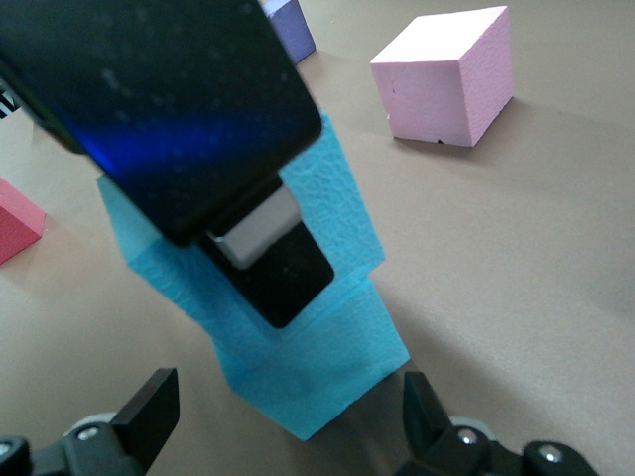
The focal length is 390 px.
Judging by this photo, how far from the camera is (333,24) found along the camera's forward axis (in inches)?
20.94

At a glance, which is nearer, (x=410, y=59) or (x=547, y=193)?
(x=547, y=193)

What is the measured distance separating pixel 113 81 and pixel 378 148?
250 mm

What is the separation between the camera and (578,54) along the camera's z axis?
0.921 feet

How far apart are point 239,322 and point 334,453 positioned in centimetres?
8.4

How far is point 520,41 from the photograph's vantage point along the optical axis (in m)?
0.32

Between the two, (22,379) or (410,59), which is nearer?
(410,59)

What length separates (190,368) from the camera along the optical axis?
0.22 meters

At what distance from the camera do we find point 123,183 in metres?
0.07

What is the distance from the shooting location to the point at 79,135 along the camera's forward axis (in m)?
0.07

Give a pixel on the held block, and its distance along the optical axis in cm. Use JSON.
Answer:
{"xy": [342, 198], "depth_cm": 11.4}

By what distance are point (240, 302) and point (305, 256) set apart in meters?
0.02

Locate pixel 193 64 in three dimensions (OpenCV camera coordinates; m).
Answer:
(-0.023, -0.032, 0.071)

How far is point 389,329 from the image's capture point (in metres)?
0.16

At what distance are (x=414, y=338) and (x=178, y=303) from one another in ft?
0.39

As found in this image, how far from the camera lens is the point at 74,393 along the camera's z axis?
242 mm

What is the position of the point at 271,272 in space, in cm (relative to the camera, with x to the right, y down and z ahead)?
(-1.3, 0.9, 10.2)

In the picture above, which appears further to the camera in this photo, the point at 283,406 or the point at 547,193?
the point at 547,193
